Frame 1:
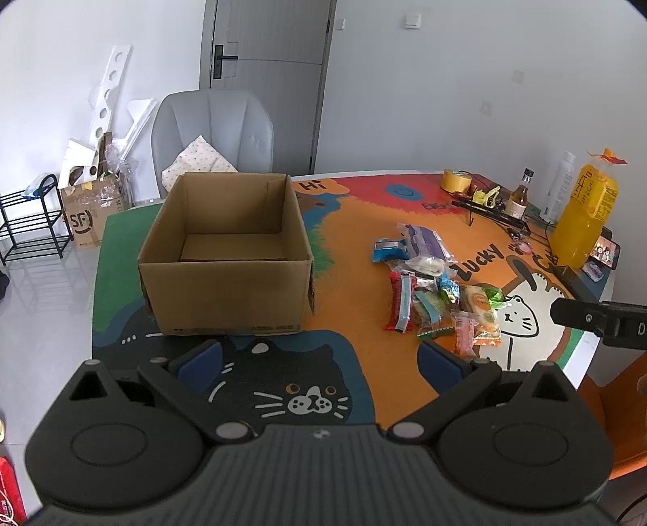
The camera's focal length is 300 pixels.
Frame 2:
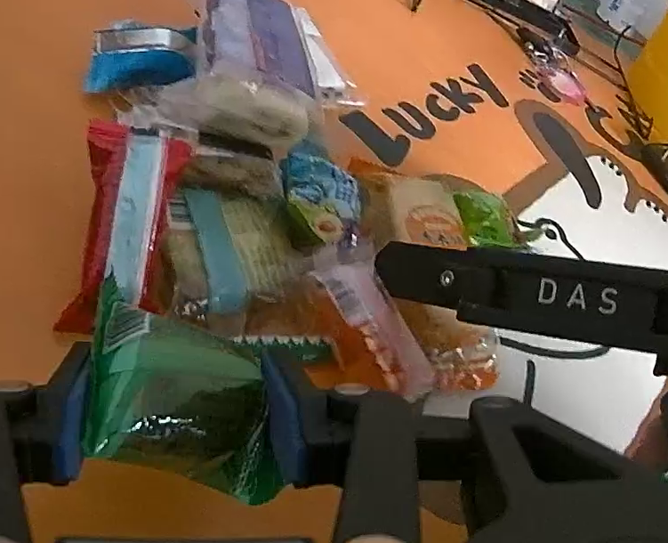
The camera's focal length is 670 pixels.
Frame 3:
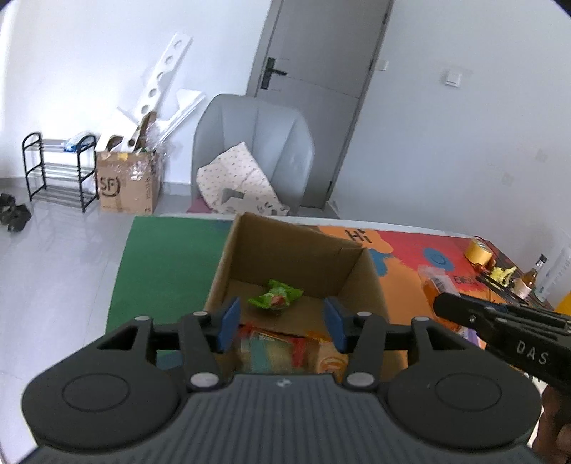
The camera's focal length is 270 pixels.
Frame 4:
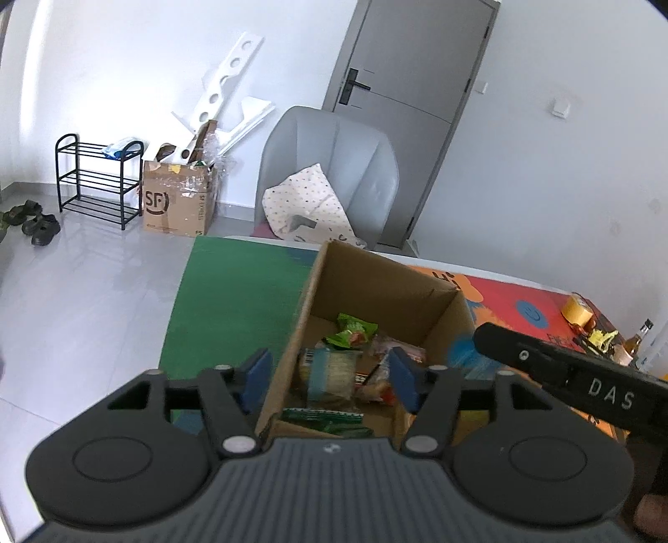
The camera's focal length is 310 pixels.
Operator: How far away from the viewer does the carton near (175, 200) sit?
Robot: roughly 59.7 inches
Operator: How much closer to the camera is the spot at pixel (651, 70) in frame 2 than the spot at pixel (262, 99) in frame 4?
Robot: 38.5 inches
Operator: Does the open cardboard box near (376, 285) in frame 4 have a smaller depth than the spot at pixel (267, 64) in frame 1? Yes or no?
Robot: yes
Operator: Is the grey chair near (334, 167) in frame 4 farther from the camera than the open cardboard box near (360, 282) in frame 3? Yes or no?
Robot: yes
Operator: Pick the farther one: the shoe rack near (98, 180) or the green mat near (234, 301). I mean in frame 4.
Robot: the shoe rack
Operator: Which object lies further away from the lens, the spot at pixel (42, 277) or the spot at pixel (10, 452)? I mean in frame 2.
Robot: the spot at pixel (42, 277)
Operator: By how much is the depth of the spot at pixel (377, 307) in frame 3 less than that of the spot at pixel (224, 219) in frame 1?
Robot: 7.2 inches
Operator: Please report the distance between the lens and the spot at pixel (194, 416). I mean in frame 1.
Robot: roughly 2.5 inches
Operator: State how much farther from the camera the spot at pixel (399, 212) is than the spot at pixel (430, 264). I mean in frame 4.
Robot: roughly 62.0 inches
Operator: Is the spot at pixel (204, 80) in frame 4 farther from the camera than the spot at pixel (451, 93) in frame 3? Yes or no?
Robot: yes
